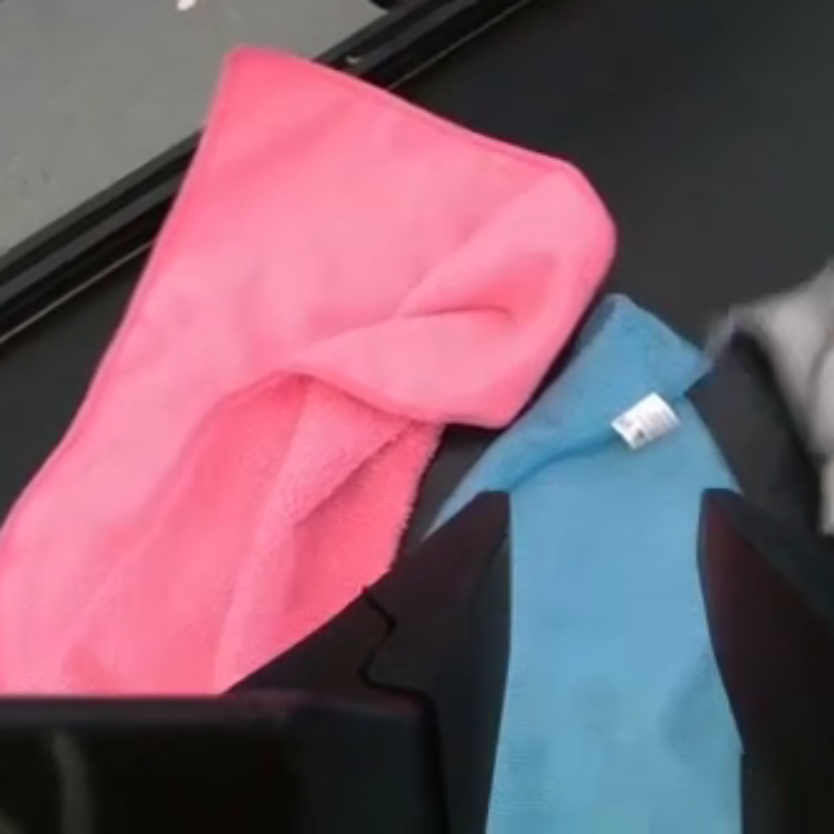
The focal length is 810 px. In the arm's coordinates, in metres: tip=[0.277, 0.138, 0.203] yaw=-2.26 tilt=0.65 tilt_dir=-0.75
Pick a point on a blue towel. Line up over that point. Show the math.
Blue towel: pixel (589, 587)
Going straight down, the gripper lands at: (542, 597)
Error right in the image ≈ 0.017 m
Error up in the image ≈ 0.003 m
Image right, in the arm's axes = (cos(yaw), sin(yaw)) = (cos(-2.26), sin(-2.26)) = (-0.636, -0.772)
Image up, in the arm's axes = (-sin(yaw), cos(yaw)) = (0.772, -0.636)
Move = error right · image right + error up · image up = 0.017 · (-0.636, -0.772) + 0.003 · (0.772, -0.636) = (-0.008, -0.015) m
Goal = tip + move = (0.277, 0.138) + (-0.008, -0.015) = (0.269, 0.123) m
Distance to move = √((-0.008)² + (-0.015)²) = 0.017 m
Lined up before the move (within 0.02 m)? 0.017 < 0.02, so yes
